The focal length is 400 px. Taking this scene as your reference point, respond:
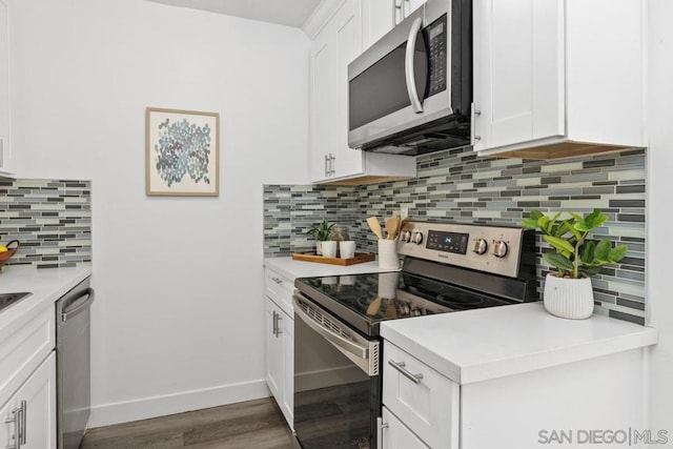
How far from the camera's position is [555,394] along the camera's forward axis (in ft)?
3.12

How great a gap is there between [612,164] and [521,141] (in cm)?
32

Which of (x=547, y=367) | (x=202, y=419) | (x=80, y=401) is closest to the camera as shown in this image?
(x=547, y=367)

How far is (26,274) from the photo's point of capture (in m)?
1.95

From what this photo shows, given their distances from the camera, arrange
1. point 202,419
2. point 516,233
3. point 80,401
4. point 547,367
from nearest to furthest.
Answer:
point 547,367 → point 516,233 → point 80,401 → point 202,419

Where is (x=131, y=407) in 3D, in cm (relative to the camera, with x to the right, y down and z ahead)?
(-117, 105, 230)

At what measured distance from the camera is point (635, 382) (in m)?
1.07

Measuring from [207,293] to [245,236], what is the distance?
420mm

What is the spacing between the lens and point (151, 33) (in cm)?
233

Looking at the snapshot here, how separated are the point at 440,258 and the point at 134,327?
1.77 meters

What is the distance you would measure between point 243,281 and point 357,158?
43.8 inches

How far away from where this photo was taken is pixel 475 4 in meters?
1.22

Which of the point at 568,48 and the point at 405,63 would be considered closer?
the point at 568,48

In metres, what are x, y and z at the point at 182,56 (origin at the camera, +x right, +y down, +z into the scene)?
(-0.91, -1.00, 2.39)

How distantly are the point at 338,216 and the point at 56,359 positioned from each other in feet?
5.74

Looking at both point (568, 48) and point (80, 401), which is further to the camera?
point (80, 401)

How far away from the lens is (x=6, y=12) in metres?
1.91

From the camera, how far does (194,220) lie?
2428 mm

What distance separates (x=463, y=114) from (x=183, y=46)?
1.87m

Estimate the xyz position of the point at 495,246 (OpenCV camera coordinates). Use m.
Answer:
(0.57, 0.08, 1.44)

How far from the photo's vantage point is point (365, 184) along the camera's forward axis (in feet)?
8.70

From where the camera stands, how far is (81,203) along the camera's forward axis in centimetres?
220

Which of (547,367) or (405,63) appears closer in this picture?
(547,367)
